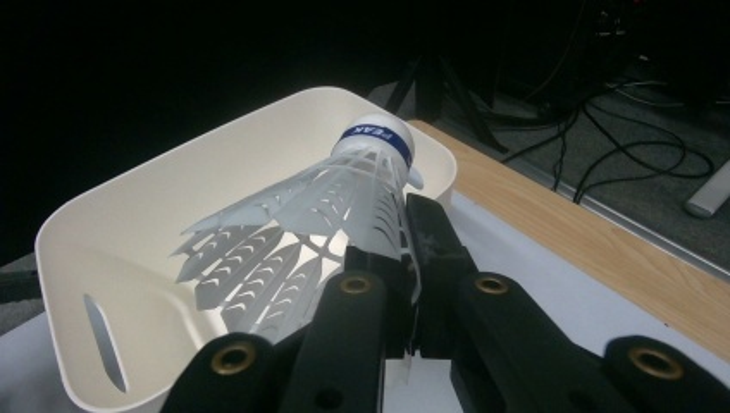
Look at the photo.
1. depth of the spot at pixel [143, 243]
Approximately 323 millimeters
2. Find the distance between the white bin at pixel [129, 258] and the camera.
Approximately 321 millimeters
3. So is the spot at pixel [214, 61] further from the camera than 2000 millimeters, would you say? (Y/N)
N
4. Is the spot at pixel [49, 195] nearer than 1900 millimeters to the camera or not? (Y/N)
Y
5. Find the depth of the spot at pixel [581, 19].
Approximately 1209 millimeters
